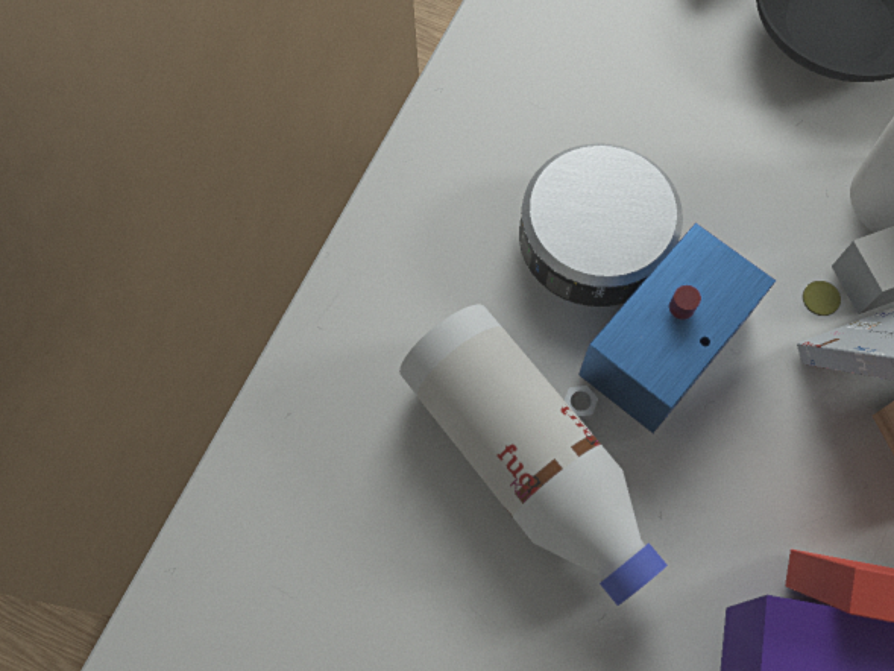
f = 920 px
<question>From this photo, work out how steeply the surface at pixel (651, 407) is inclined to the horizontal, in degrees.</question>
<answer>Approx. 90 deg</answer>
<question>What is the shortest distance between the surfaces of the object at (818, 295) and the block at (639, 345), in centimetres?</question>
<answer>Approx. 3.1 centimeters</answer>
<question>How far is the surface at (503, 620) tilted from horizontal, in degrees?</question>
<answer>Approx. 0 deg</answer>
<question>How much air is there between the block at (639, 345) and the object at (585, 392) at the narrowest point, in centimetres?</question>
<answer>Approx. 0.4 centimeters</answer>
